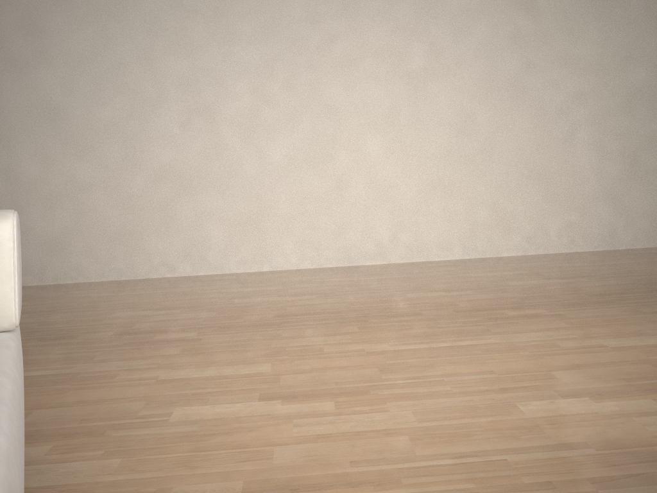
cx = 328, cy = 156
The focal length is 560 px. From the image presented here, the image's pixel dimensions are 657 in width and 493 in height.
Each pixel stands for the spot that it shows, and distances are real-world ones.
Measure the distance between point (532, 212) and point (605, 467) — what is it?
3.22 metres

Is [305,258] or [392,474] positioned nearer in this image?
[392,474]

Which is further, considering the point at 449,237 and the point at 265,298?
the point at 449,237

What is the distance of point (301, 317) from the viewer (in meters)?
2.56

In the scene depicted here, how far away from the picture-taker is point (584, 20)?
169 inches

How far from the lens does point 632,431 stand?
127 centimetres

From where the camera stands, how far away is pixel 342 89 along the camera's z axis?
4.16 m

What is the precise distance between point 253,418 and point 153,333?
1.11m

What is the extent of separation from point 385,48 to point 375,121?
55 centimetres

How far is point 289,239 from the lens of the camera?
4.08 m

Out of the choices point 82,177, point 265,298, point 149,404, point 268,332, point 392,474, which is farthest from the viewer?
point 82,177

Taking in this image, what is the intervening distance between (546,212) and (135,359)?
3193mm

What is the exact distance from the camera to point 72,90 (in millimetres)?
4052

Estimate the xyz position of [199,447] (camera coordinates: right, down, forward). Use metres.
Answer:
(-0.30, 0.68, 1.31)

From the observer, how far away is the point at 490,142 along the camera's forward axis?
4202 millimetres

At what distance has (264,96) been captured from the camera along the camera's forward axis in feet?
13.5

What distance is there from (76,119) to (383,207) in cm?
232

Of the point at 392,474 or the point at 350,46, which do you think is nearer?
the point at 392,474

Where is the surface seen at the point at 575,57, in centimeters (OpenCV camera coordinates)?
(188, -75, 427)

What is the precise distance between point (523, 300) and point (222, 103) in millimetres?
2471

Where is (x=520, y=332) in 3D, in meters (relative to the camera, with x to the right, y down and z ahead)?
(0.73, 0.66, 2.13)

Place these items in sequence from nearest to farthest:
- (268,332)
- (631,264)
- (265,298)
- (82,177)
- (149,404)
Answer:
(149,404) → (268,332) → (265,298) → (631,264) → (82,177)

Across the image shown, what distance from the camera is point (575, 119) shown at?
4245mm
